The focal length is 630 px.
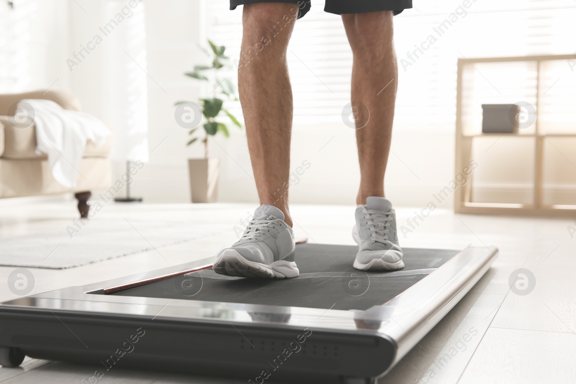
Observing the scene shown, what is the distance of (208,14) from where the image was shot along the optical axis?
494 cm

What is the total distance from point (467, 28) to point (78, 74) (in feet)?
9.97

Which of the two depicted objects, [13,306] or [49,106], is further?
[49,106]

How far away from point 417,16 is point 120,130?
233 centimetres

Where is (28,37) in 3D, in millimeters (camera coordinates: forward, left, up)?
(4591, 1919, 1144)

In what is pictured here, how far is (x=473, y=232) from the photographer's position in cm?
272

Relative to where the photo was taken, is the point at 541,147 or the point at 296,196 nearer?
the point at 541,147

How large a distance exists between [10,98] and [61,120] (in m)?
0.56

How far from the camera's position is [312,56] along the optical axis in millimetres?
4705

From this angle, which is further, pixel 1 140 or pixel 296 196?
pixel 296 196

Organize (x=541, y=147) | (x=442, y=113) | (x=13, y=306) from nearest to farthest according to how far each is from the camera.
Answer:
1. (x=13, y=306)
2. (x=541, y=147)
3. (x=442, y=113)

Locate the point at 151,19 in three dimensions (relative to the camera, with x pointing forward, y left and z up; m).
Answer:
(4.92, 1.07, 1.36)

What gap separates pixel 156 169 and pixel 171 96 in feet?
1.94

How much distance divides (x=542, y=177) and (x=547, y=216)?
0.23m

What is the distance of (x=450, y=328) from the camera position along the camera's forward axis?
1016mm

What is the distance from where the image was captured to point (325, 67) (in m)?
4.68

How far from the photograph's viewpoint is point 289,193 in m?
4.82

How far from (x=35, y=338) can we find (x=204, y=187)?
3.76 meters

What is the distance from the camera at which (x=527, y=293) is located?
133 centimetres

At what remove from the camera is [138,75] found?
4830mm

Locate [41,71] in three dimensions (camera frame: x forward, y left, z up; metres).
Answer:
(4.74, 1.89, 0.92)

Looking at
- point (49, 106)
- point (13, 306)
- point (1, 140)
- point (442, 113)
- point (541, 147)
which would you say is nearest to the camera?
point (13, 306)

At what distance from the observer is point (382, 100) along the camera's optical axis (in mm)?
1382
